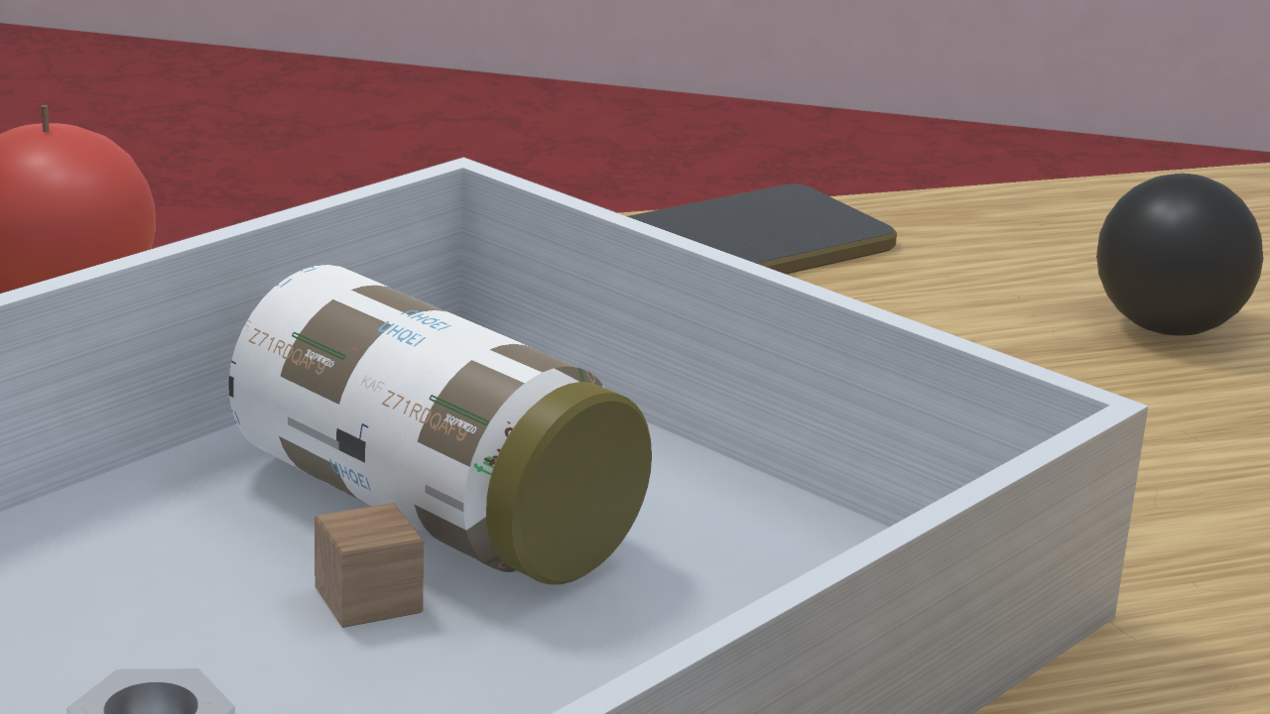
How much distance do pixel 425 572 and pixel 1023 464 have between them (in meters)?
0.196

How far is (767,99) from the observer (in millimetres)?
4356

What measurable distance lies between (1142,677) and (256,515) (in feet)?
0.953

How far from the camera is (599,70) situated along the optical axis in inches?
172.94

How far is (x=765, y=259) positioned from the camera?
38.27 inches

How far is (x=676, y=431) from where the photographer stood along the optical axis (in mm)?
822

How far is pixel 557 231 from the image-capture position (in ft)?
2.741

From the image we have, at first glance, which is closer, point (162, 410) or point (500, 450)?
point (500, 450)

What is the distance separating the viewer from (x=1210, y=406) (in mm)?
876

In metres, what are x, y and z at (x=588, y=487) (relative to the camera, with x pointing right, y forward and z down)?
(-0.014, 0.703, 0.041)

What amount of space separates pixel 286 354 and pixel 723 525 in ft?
0.513

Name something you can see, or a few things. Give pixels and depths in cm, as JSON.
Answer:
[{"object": "jar", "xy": [442, 423], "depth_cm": 69.8}, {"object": "cube", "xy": [368, 564], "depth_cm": 68.3}]

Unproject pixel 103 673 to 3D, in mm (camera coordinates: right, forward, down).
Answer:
(-155, 658, 92)

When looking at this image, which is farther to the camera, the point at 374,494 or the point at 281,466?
the point at 281,466

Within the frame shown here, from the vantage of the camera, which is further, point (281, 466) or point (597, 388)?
point (281, 466)

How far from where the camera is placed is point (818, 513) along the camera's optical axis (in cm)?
77.2

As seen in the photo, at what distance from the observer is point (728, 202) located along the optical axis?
103.4 centimetres

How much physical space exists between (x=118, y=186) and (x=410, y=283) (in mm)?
120
